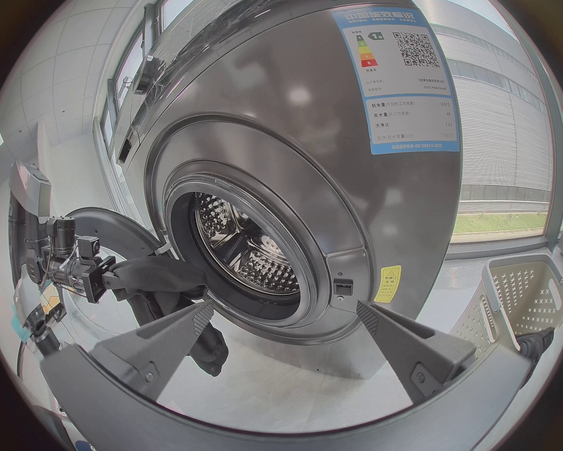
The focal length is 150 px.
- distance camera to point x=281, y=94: 3 inches
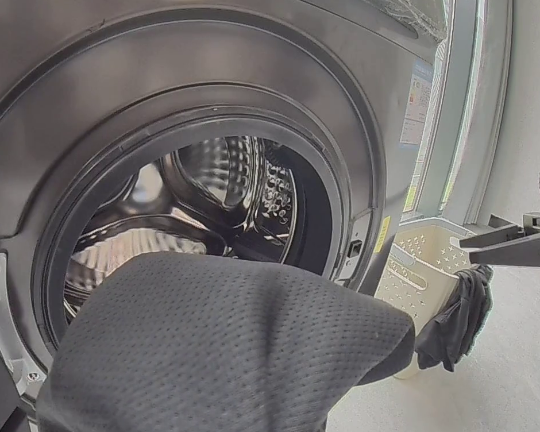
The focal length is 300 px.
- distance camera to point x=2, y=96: 4 inches
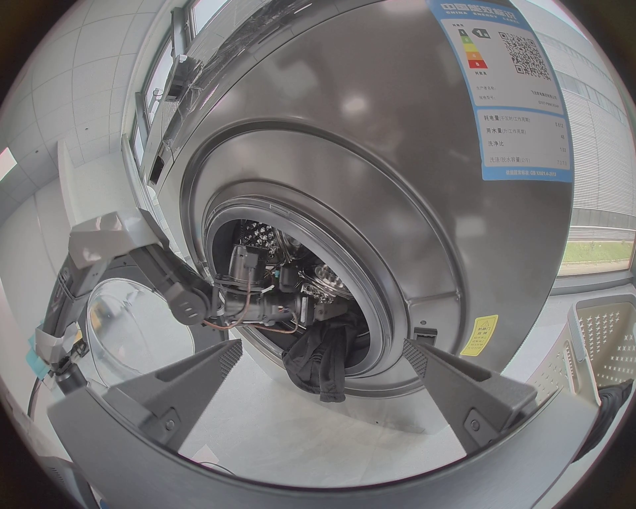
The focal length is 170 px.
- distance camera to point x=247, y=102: 4 inches
